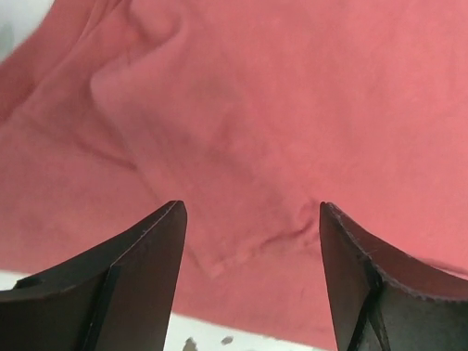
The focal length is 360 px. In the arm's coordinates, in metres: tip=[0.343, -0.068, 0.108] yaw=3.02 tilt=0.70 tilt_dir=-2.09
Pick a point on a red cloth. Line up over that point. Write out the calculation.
Red cloth: at (249, 72)
Where the gripper would land: (210, 159)
Offset right in the picture ≈ 0.026 m
Offset up in the picture ≈ 0.056 m
Picture right, in the arm's axes = (cos(yaw), sin(yaw)) = (cos(3.02), sin(3.02)) = (-0.993, 0.121)
Picture up, in the arm's axes = (-sin(yaw), cos(yaw)) = (-0.121, -0.993)
Move = offset right · picture right + offset up · picture up = 0.026 · (-0.993, 0.121) + 0.056 · (-0.121, -0.993) = (-0.033, -0.052) m
New position = tip + move = (0.343, -0.068) + (-0.033, -0.052) = (0.310, -0.120) m
Length of the move = √((-0.033)² + (-0.052)²) = 0.062 m
Lined up before the move (within 0.02 m)? 0.062 ≥ 0.02, so no
